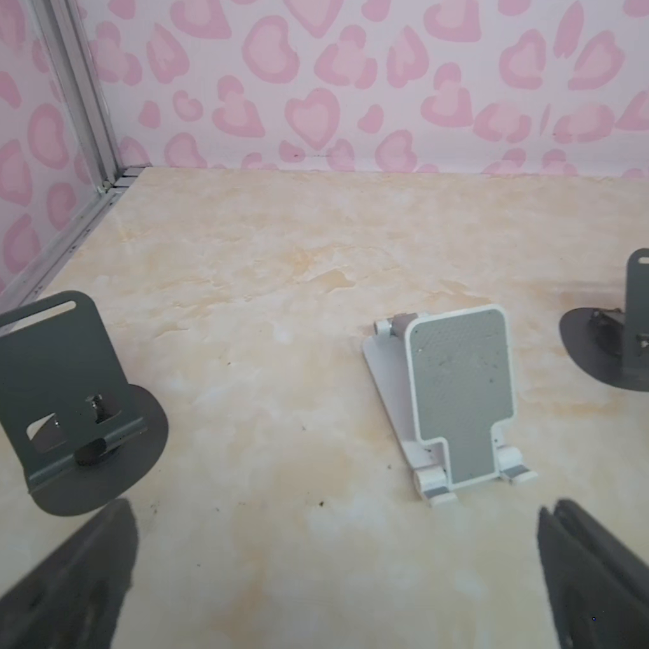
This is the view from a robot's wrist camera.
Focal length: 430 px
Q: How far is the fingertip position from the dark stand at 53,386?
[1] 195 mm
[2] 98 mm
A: 1
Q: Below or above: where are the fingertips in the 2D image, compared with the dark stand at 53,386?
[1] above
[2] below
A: 2
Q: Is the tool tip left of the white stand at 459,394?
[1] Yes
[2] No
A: 1
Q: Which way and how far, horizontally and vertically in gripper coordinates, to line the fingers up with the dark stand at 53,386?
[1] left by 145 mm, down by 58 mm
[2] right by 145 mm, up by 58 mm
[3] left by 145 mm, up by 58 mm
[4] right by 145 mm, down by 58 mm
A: 1
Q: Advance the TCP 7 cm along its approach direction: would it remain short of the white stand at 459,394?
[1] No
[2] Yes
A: 2
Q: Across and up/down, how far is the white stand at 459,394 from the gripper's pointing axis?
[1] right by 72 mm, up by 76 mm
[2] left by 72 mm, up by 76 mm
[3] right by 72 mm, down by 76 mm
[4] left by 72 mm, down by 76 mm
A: 3
